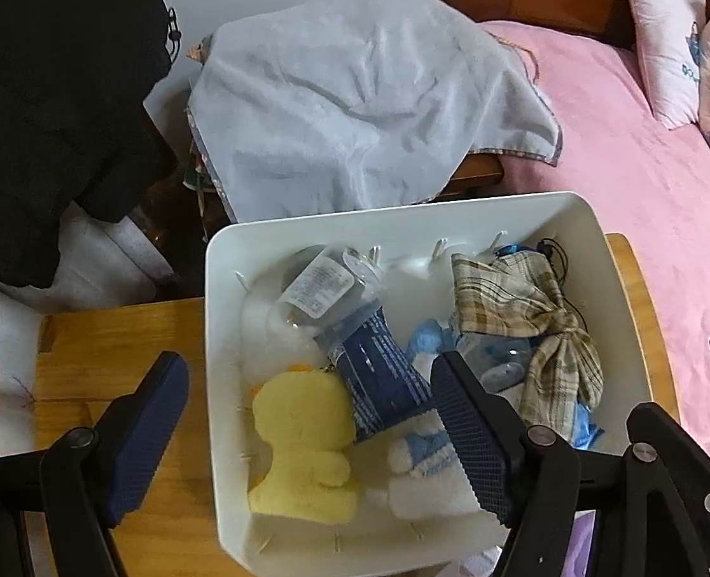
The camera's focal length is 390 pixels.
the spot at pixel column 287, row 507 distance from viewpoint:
0.217 m
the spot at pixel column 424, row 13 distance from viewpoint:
0.484 m
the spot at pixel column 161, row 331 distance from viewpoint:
0.289 m
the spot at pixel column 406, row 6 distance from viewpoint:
0.485 m
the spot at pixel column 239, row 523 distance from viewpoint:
0.204 m
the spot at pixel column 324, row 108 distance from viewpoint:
0.478 m
